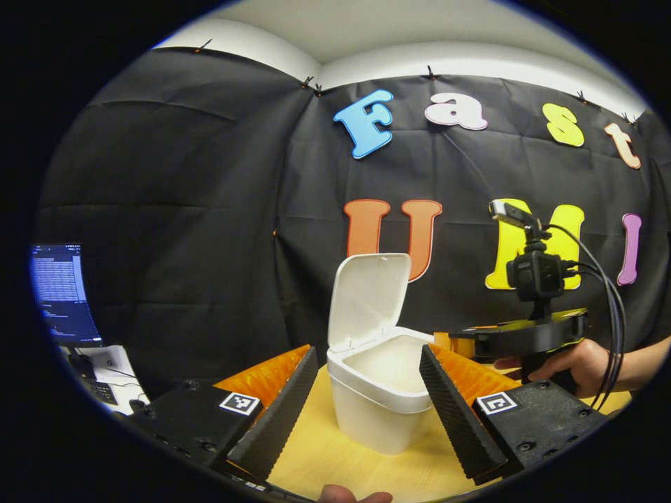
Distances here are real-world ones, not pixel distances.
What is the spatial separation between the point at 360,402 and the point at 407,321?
16.35 inches

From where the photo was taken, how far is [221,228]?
71.6 cm

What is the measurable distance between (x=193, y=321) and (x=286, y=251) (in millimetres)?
471

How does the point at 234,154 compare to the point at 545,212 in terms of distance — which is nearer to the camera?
the point at 545,212

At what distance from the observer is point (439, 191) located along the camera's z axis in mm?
622

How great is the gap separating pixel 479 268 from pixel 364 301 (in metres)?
0.41

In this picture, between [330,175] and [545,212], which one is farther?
[330,175]

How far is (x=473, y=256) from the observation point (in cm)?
55.4

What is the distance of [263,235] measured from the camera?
82.7 cm

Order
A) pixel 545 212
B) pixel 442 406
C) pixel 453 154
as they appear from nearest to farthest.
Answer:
pixel 442 406 → pixel 545 212 → pixel 453 154

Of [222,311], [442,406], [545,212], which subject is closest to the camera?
[442,406]

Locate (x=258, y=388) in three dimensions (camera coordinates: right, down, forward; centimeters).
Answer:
(-4.2, 7.6, 8.7)

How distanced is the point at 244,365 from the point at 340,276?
74.6 centimetres

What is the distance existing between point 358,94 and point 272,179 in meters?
0.60

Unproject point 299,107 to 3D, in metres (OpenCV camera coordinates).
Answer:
(-0.215, -0.795, 0.880)

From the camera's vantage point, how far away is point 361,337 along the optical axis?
378mm

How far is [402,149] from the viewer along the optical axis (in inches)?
27.25

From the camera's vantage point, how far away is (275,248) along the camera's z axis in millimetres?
870

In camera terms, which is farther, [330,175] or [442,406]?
[330,175]

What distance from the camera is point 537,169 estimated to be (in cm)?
45.4

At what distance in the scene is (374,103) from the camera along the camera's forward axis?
75.8cm

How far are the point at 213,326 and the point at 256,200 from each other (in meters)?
0.55

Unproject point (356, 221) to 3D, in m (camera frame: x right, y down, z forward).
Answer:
(0.070, -0.114, 0.745)
